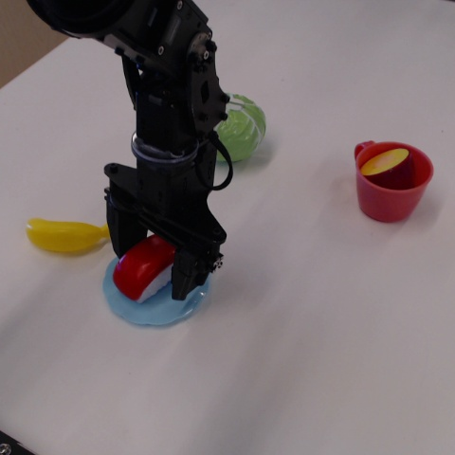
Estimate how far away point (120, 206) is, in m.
0.39
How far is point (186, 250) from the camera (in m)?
0.36
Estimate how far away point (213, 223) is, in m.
0.36
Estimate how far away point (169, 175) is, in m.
0.34
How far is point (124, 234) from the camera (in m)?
0.41
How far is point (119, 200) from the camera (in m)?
0.39
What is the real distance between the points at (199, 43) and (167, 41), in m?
0.03
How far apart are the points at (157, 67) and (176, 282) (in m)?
0.15
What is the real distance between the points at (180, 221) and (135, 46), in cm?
12.7
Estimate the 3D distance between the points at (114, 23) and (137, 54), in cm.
3.5
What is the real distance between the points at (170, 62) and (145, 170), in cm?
8.4
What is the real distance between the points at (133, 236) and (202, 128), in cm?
12.3
